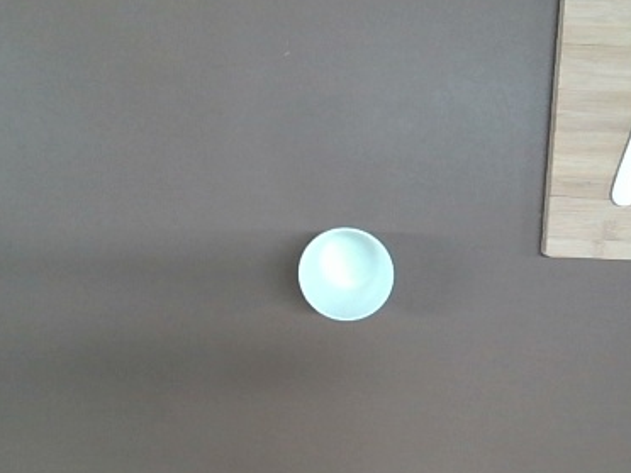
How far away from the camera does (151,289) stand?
62.9 centimetres

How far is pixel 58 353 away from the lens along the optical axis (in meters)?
0.642

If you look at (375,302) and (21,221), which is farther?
(21,221)

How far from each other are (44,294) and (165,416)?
16.1 cm

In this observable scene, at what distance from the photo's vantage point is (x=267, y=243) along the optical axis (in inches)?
24.25

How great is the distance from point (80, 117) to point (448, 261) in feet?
1.173

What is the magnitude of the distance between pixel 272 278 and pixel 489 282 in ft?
0.666

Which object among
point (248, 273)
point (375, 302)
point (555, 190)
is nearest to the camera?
point (375, 302)

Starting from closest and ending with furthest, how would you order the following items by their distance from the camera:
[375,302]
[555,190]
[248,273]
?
[375,302], [555,190], [248,273]

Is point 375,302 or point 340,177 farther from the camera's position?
point 340,177

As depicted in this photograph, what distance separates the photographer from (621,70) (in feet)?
1.854

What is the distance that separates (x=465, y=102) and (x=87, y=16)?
0.341m

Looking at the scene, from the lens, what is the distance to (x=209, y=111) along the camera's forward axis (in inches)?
23.92

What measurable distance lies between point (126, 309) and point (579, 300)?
42.7 cm

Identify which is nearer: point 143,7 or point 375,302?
point 375,302

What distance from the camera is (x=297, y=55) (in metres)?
0.596

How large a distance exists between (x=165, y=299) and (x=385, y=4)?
1.097 ft

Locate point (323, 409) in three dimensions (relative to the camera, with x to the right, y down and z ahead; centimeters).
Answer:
(0.8, 16.8, 62.8)

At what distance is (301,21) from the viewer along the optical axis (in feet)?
1.945

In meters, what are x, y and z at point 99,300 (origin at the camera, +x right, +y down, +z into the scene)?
(-0.202, 0.062, 0.634)

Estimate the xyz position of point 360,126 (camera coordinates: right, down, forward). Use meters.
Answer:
(0.041, -0.098, 0.598)

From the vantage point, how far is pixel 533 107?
0.584 metres

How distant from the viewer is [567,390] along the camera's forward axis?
0.606m
